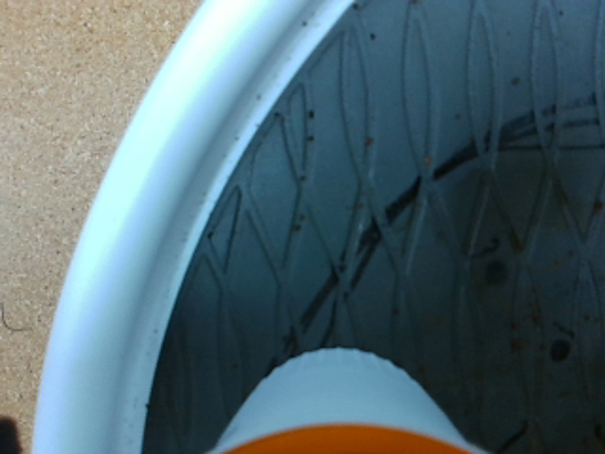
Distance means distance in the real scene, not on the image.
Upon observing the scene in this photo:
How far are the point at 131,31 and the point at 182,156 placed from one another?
206 mm

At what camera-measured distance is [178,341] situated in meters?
0.100

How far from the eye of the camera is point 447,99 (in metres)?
0.093

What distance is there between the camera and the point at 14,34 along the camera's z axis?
0.270m

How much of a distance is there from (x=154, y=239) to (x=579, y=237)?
6.9 centimetres

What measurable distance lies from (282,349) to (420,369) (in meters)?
0.024

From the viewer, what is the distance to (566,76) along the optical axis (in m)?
0.092

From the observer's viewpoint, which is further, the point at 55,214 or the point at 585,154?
the point at 55,214

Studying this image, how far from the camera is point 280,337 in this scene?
99 millimetres

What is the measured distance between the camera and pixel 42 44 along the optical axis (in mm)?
271

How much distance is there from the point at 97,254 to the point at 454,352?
0.197 ft

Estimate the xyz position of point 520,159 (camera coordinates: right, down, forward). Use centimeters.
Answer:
(3.4, -1.1, 9.4)

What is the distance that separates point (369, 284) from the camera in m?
0.097

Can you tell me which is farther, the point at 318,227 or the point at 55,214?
the point at 55,214

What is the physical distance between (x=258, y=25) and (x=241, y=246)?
0.035 metres

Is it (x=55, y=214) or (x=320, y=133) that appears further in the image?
(x=55, y=214)

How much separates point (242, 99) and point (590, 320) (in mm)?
67

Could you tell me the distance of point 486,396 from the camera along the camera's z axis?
3.88 inches

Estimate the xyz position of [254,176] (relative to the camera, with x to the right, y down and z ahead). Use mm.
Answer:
(-10, -8, 96)

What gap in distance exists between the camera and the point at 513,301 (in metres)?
0.097

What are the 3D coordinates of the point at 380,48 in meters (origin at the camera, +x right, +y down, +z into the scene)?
(0.011, -0.028, 0.092)
